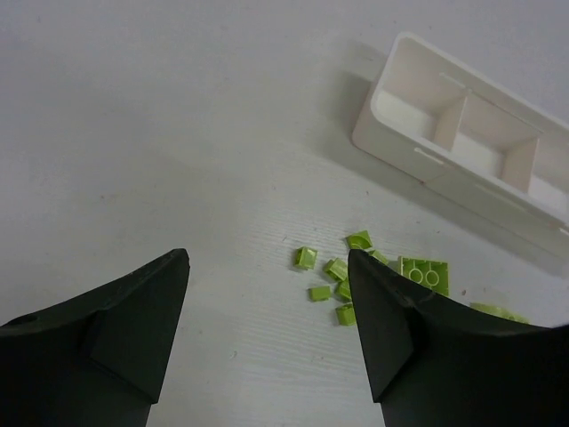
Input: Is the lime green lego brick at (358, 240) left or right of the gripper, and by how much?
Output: 0.069m to the right.
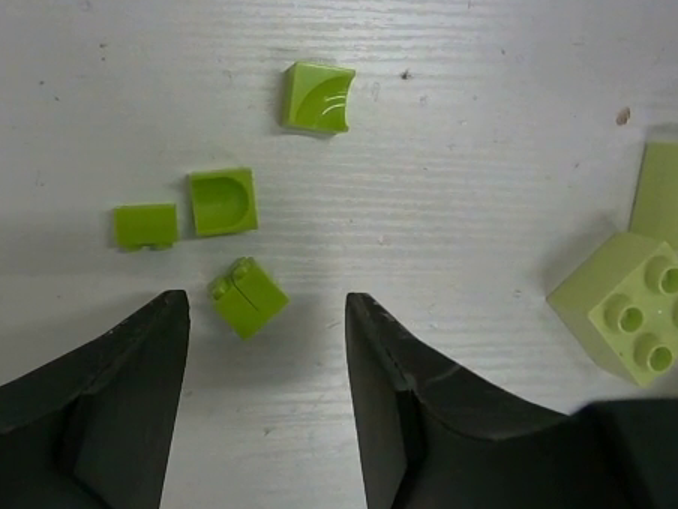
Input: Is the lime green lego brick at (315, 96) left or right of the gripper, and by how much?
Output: 0.011m to the right.
